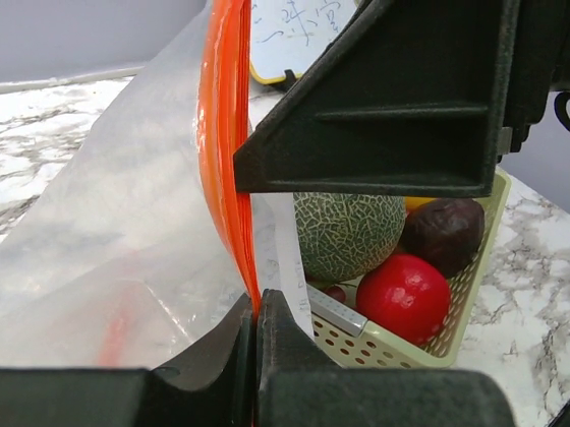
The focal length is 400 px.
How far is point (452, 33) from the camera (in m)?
0.105
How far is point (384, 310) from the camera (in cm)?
32.2
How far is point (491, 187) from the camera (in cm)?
11.1
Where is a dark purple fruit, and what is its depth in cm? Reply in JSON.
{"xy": [445, 229], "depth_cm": 35.3}
